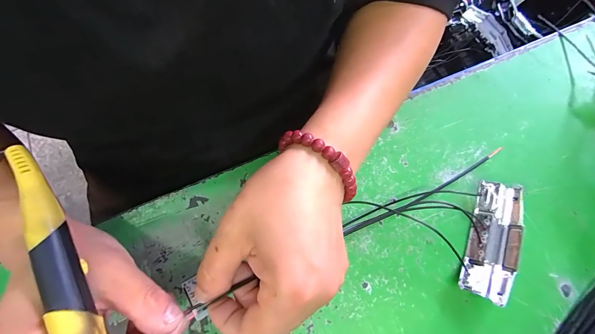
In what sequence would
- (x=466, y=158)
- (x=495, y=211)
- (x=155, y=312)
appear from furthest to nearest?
(x=466, y=158) → (x=495, y=211) → (x=155, y=312)

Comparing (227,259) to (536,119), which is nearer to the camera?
(227,259)

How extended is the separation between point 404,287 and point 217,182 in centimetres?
18.6

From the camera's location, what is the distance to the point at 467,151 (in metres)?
0.286

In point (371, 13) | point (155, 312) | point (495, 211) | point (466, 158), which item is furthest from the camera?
point (466, 158)

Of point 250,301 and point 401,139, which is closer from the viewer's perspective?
point 250,301

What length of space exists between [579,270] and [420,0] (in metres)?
0.259

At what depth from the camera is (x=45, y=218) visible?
0.151 meters

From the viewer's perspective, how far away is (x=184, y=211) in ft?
0.871

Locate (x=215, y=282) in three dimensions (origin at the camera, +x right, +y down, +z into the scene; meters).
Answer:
(-0.046, 0.066, 0.168)

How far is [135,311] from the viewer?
0.159 metres

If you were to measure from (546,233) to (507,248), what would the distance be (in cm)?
4.1

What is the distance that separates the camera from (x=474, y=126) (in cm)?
29.7

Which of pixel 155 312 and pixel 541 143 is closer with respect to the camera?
pixel 155 312

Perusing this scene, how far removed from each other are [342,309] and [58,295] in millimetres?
190

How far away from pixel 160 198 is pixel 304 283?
0.180 metres

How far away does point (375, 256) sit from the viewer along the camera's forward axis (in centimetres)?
25.5

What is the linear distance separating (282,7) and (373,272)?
21.0 cm

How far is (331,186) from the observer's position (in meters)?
0.179

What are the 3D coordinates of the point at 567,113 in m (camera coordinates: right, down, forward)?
(0.276, -0.055, 0.302)

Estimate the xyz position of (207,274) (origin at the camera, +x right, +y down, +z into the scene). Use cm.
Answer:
(-5.1, 6.1, 16.7)

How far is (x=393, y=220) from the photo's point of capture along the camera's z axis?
0.867 ft

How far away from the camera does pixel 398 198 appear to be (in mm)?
270
